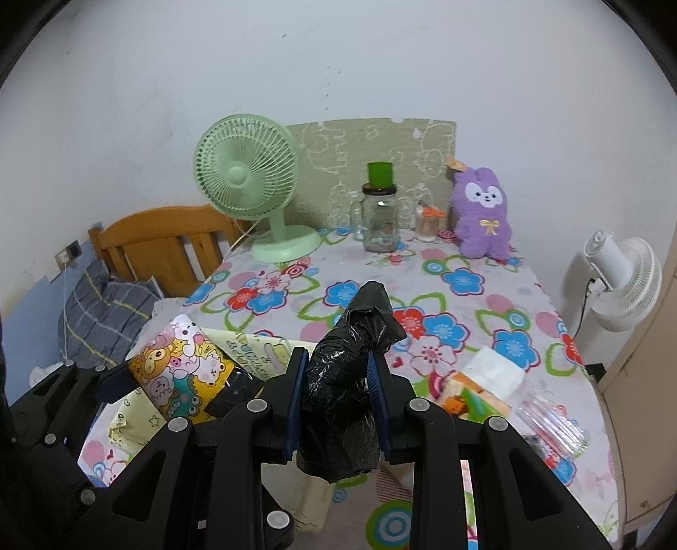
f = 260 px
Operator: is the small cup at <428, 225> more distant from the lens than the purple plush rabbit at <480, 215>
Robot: yes
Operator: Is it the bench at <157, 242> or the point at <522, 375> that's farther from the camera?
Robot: the bench at <157, 242>
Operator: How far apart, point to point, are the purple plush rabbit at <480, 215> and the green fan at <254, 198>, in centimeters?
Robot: roughly 45.7 centimeters
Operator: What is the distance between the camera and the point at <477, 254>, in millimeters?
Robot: roughly 500 millimeters
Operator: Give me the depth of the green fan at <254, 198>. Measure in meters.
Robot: roughly 0.457 meters
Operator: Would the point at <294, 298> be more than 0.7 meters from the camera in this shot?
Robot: no
